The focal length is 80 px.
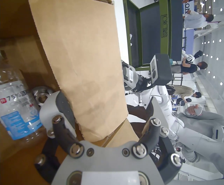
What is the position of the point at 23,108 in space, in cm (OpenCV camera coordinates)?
(-14.8, 2.7, 13.6)

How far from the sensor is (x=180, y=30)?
0.80 m

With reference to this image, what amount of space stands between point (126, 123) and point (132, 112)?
1021 mm

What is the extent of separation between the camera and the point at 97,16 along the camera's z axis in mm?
111

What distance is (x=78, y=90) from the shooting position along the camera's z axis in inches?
4.72

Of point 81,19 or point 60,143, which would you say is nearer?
point 60,143

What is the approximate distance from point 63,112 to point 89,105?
2.05 inches

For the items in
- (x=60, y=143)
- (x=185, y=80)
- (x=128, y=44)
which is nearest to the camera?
(x=60, y=143)

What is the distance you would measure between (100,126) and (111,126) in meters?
0.03

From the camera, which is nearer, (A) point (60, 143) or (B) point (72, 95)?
(A) point (60, 143)

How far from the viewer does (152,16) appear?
86.9 cm

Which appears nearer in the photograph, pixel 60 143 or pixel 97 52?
pixel 60 143

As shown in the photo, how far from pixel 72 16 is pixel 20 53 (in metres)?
0.16

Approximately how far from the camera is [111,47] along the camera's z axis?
0.440 feet

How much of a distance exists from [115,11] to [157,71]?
1.312ft

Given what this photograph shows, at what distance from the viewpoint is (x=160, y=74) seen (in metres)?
0.17

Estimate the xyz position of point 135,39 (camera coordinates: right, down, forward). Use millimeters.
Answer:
(317, -643, 989)

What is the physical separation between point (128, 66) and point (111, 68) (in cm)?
12.4

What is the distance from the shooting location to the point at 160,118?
0.09m

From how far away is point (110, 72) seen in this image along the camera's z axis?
0.472 feet

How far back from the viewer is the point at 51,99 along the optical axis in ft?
0.28

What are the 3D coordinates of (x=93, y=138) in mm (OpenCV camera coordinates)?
(-29, 83, 152)

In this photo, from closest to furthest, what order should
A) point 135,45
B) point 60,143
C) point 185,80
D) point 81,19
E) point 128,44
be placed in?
point 60,143, point 81,19, point 128,44, point 135,45, point 185,80
